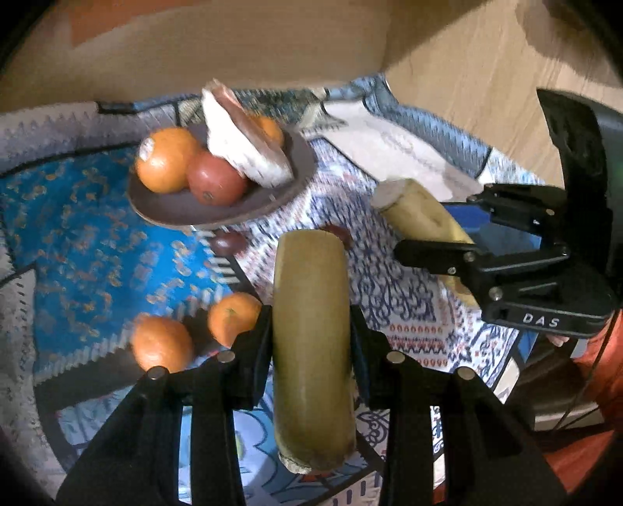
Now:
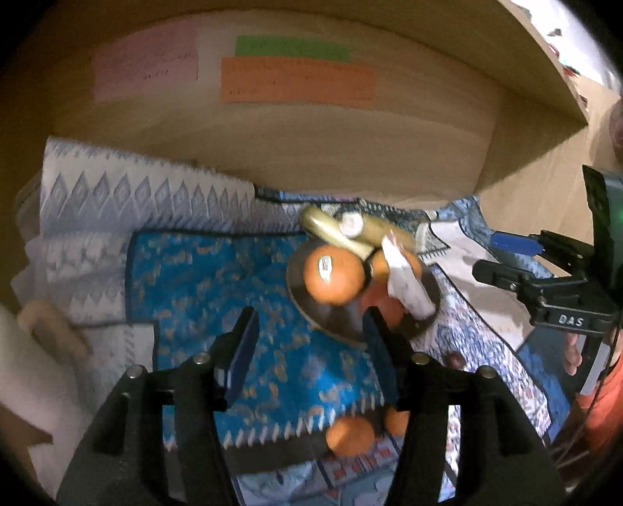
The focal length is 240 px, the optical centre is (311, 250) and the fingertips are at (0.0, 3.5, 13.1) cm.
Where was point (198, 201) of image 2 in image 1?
[34, 132]
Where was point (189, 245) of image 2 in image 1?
[39, 176]
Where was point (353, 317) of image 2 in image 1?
[190, 201]
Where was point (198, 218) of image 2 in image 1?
[38, 146]
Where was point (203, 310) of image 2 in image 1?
[66, 237]
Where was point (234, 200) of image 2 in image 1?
[72, 120]
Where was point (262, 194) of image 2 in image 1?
[108, 108]
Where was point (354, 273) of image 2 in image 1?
[177, 146]
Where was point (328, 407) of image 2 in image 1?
[153, 311]
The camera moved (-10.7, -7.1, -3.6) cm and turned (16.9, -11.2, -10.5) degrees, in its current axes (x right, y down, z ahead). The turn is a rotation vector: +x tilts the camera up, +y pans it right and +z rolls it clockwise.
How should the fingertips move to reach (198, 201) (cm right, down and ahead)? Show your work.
In image 1: (34, 132)
Lens distortion: too large to triangulate
Depth ≈ 18.9 cm
Right of the camera ≈ -9.8 cm
Down from the camera ≈ -4.3 cm
From the fingertips = (right, down, depth) − fingertips = (-9.8, -4.3, 18.9) − (0.0, 3.5, 13.1) = (-9.8, -7.8, 5.8) cm
Would closing now pinch that exact spot? no
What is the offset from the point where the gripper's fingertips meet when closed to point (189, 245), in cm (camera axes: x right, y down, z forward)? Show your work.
In image 1: (39, 176)
Lens distortion: too large to triangulate
Depth ≈ 20.6 cm
Right of the camera ≈ -11.5 cm
Down from the camera ≈ -0.5 cm
From the fingertips = (right, down, depth) − fingertips = (-11.5, -0.5, 20.6) − (0.0, 3.5, 13.1) = (-11.5, -4.0, 7.5) cm
Would closing now pinch that exact spot? no
